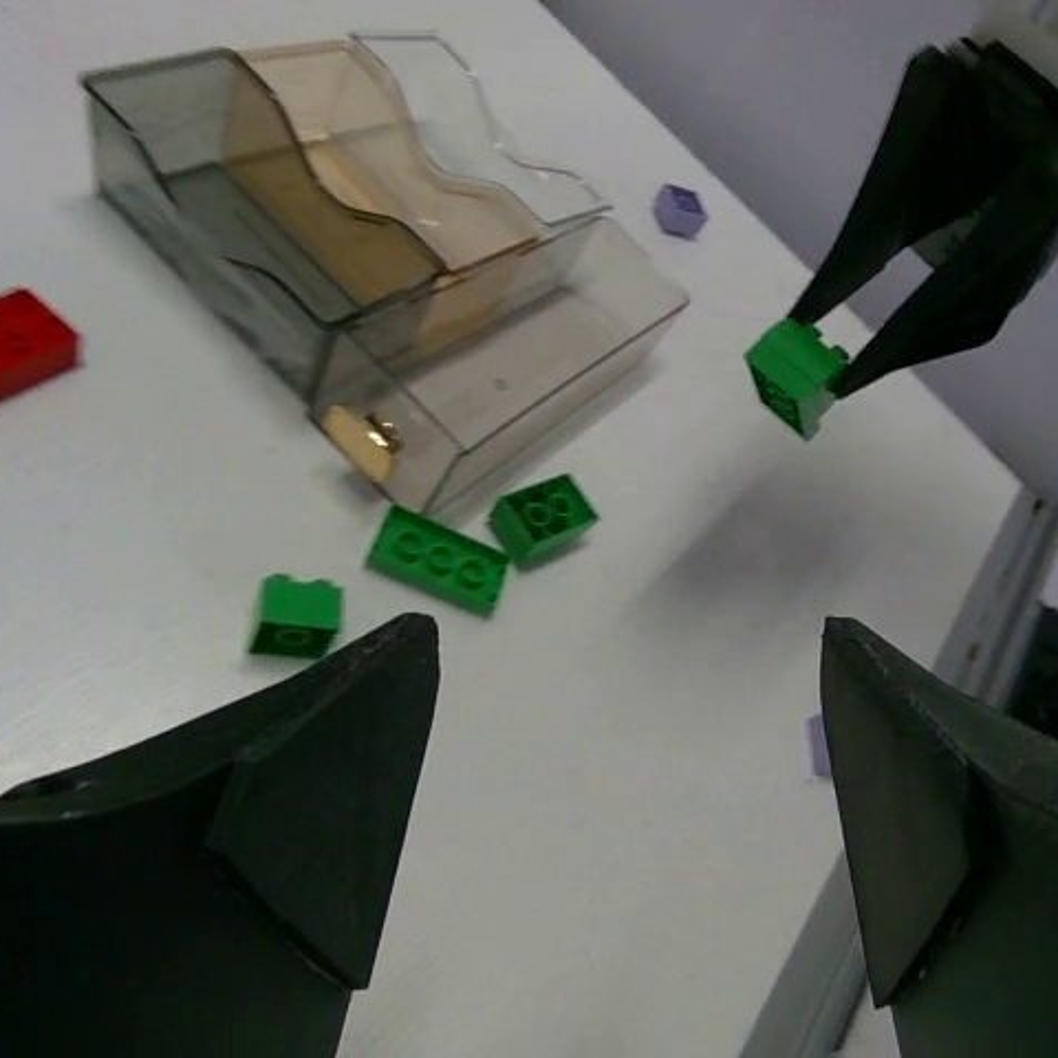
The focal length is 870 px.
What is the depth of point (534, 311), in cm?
55.1
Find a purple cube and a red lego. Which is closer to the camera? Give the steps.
Purple cube: pixel (679, 210), depth ≈ 66.4 cm
Red lego: pixel (23, 342), depth ≈ 34.7 cm
Depths: 34.7 < 66.4
Closer: red lego
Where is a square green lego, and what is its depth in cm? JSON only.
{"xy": [547, 516], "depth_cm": 44.3}
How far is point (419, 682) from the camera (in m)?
0.139
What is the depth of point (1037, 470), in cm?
81.7
